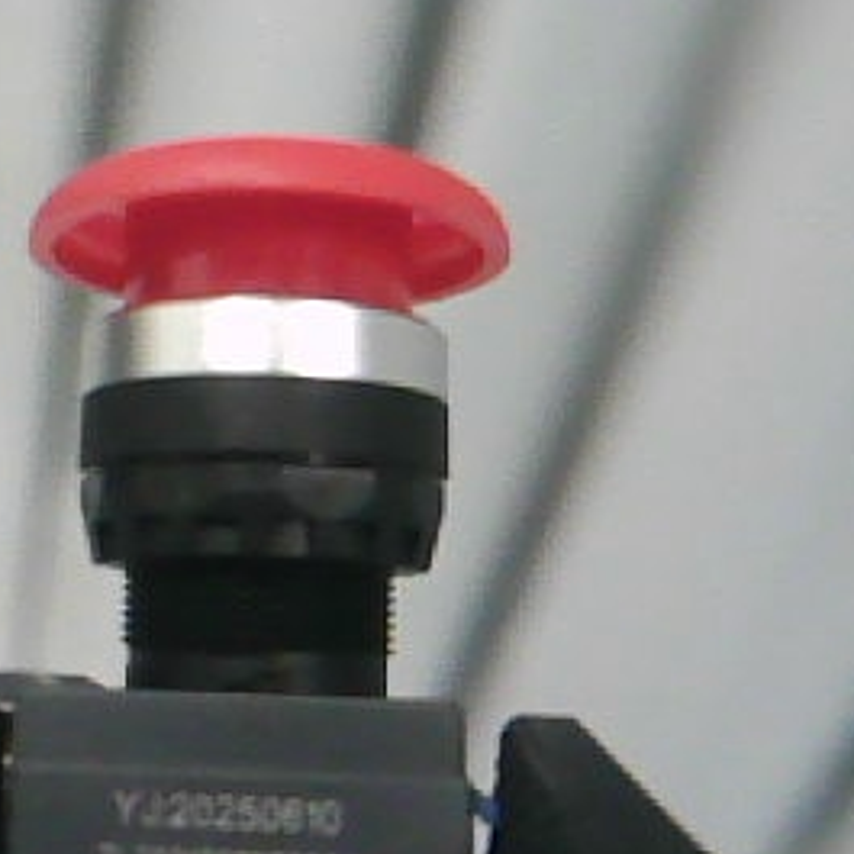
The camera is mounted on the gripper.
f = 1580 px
Okay, and how long is the red cap near <368, 223> in cm?
3.7
Ignore everything else; how wide is the red cap near <368, 223> in cm?
1.2
Along the viewing direction, how far away is the red cap near <368, 223> in cm?
12.3
